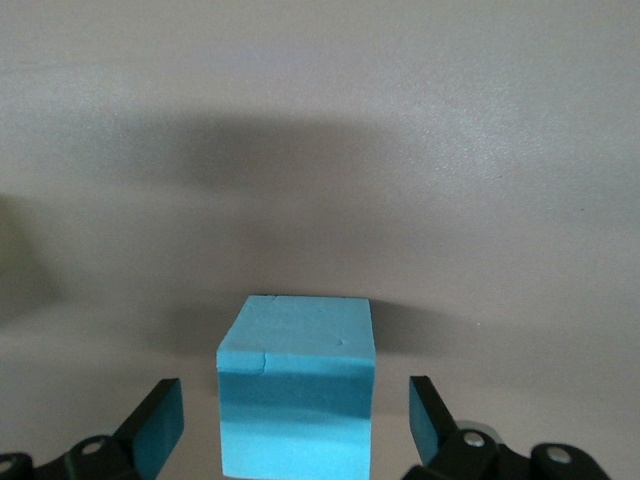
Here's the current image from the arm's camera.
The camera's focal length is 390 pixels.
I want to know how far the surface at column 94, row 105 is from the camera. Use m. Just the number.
0.184

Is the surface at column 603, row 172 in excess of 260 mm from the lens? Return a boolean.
false

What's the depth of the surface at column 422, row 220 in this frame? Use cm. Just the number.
18.6

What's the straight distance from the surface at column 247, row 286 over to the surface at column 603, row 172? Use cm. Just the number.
17.7

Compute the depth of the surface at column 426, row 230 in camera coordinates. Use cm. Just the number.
18.7

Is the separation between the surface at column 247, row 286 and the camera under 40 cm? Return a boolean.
true

